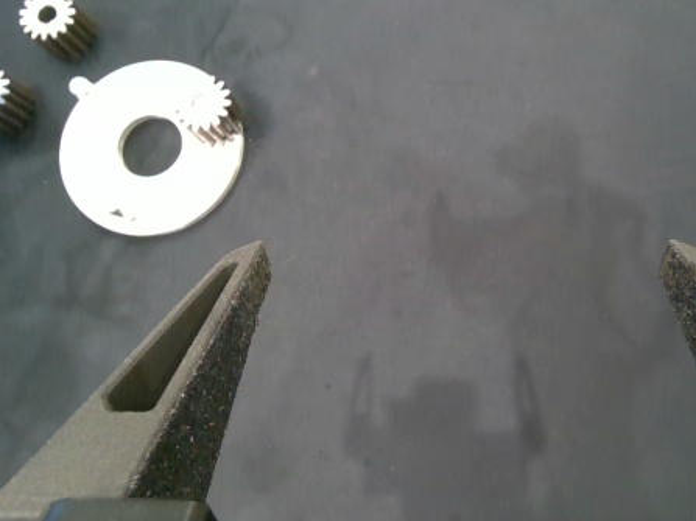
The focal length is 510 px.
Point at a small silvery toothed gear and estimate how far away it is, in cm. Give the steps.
Position in the image: (209, 115)
Opposite edges: (195, 96), (232, 136)
Size in pixels = sqrt((232 - 195)^2 + (136 - 96)^2) = 54 px
Real size ≈ 3.9 cm
Depth = focal length * real size / size in pixels = 510 * 3.9 / 54 = 36.8 cm
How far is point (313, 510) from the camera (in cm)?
33.7
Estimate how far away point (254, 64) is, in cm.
40.0
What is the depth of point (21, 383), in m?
0.360
